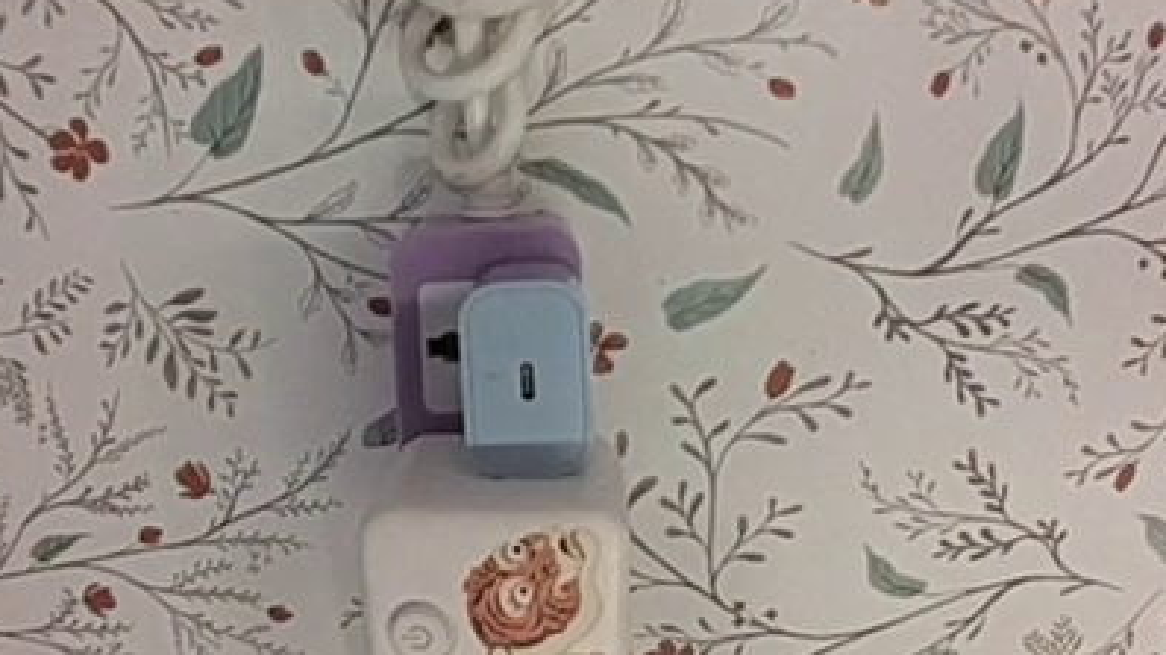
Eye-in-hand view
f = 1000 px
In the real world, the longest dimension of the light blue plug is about 4.4 centimetres.
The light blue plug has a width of 2.7 centimetres.
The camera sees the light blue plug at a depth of 21.3 centimetres.
